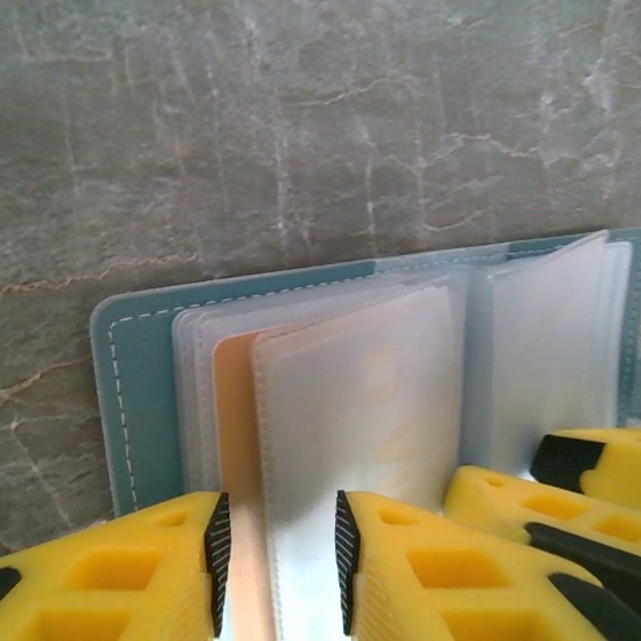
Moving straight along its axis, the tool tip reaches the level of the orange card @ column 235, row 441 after 7 millimetres.
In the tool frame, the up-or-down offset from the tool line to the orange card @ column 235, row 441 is 11 millimetres up.
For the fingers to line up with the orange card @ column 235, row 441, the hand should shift 9 millimetres to the left.
